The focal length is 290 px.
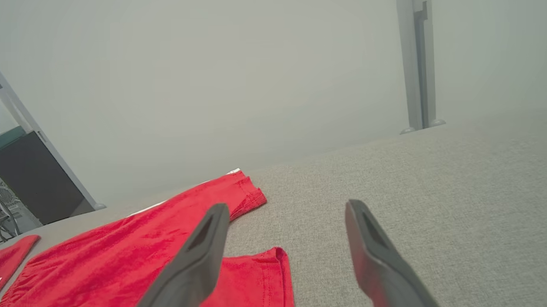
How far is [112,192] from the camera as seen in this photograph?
2.817ft

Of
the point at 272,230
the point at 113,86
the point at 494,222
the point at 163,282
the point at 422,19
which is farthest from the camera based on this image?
the point at 113,86

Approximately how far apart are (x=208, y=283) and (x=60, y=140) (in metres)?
0.906

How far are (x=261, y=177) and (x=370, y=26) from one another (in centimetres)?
40.0

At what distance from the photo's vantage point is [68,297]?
0.276 meters

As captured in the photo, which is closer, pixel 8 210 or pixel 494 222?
pixel 494 222

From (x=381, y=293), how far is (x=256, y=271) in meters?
0.198

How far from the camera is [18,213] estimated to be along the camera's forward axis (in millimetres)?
1093

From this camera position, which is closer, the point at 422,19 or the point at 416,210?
the point at 416,210

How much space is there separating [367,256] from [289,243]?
0.210 metres

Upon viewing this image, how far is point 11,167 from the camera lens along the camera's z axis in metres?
1.066

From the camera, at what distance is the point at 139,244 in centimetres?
32.3

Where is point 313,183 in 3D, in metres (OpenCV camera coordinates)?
(0.051, 0.038, 0.366)

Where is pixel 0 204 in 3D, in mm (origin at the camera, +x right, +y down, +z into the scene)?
(-995, 188, 1044)

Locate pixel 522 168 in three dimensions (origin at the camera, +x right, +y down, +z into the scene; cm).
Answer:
(25.0, 1.5, 27.6)

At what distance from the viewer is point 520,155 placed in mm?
296

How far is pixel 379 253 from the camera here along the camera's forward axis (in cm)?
7.6

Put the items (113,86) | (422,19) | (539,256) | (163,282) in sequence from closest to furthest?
(163,282), (539,256), (422,19), (113,86)

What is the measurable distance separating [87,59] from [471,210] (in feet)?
2.581

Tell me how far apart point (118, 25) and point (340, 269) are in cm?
66.9

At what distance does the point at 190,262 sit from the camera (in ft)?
0.252

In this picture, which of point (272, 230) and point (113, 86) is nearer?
point (272, 230)

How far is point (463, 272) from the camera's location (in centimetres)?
20.0
